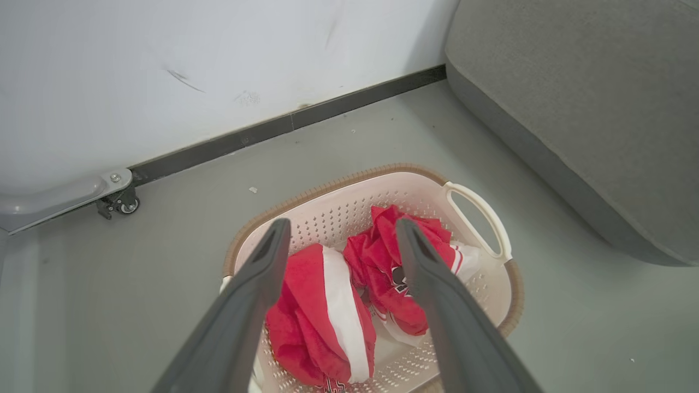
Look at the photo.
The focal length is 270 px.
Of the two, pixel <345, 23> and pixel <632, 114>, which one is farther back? Pixel <345, 23>.
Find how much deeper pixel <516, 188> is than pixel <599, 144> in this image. My estimate is 0.172m.
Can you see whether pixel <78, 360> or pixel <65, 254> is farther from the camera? I think pixel <65, 254>.
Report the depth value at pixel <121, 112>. It's roughly 0.400m from the lens.
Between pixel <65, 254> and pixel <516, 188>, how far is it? Around 0.852m, point to point.
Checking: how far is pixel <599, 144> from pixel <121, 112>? Roughly 0.716m in a straight line.
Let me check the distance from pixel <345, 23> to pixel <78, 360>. That's roughly 0.676m.
